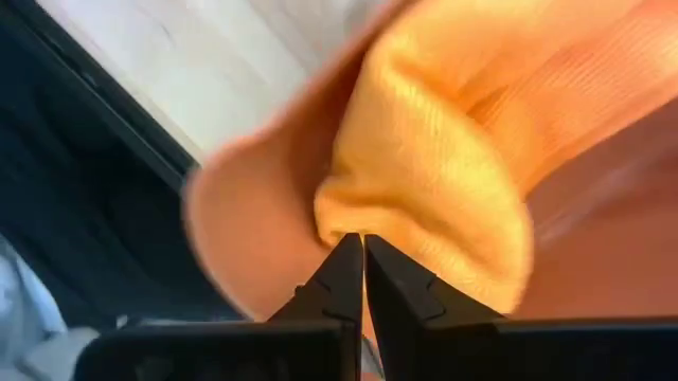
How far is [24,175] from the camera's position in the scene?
0.605 ft

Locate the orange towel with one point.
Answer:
(445,159)

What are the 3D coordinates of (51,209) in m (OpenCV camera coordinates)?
(-0.161, 0.010, 0.192)

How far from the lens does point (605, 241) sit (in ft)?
0.531

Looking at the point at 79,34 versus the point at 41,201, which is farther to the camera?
the point at 41,201

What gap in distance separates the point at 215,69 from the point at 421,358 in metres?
0.147

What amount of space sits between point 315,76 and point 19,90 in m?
0.144

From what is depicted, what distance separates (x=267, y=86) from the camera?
15.9 cm

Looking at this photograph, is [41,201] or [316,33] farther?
[41,201]

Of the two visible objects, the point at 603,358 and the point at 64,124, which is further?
the point at 64,124

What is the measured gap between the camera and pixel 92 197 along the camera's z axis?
0.611ft

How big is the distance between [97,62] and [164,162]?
53 millimetres

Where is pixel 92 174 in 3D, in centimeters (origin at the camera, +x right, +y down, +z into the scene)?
(-12.9, -0.9, 18.0)

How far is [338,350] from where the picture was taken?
0.113 ft

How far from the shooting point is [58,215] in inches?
7.62

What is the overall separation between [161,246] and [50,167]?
7.0 cm

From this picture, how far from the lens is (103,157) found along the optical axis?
0.575ft

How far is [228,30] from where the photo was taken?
152mm
